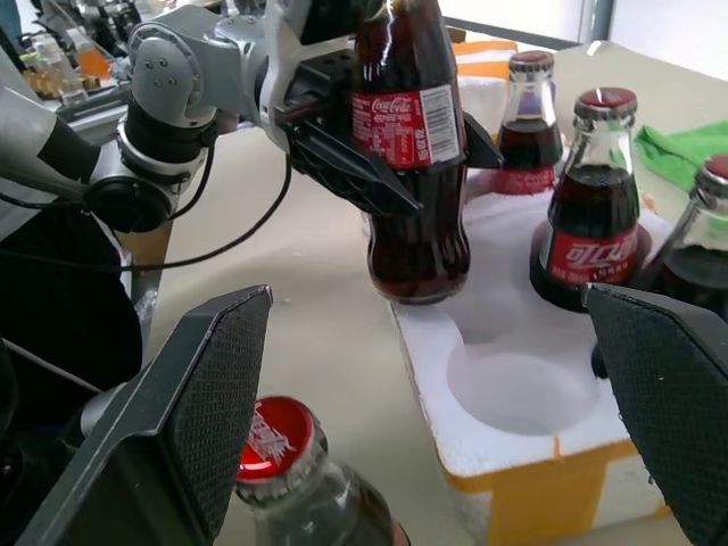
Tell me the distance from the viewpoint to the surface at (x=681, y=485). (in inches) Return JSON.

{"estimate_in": 2.8}

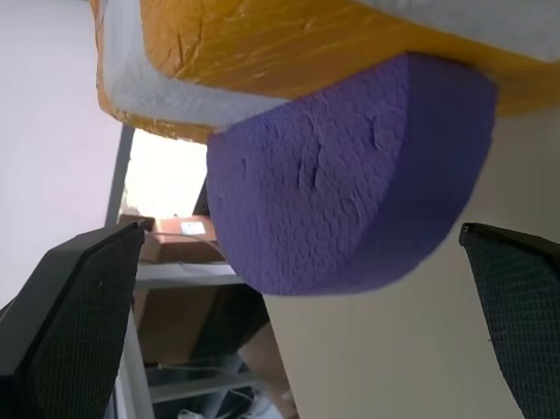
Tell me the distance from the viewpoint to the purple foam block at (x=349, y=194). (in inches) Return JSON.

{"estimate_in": 3.8}

